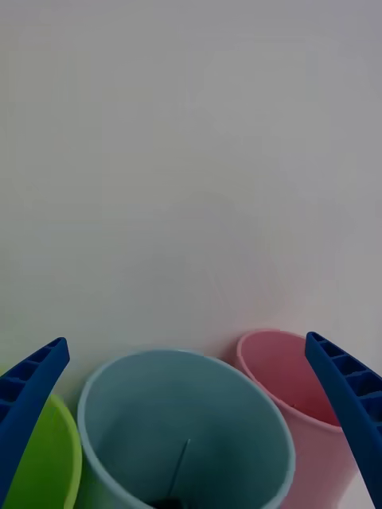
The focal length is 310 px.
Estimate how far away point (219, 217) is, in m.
0.305
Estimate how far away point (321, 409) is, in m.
0.395
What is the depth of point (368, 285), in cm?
50.8
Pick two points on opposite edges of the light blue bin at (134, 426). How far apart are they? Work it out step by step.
Actual size ≈ 16.0 cm
Edges: (79, 429), (287, 429)
Size in pixels = 287 - 79 = 208 px
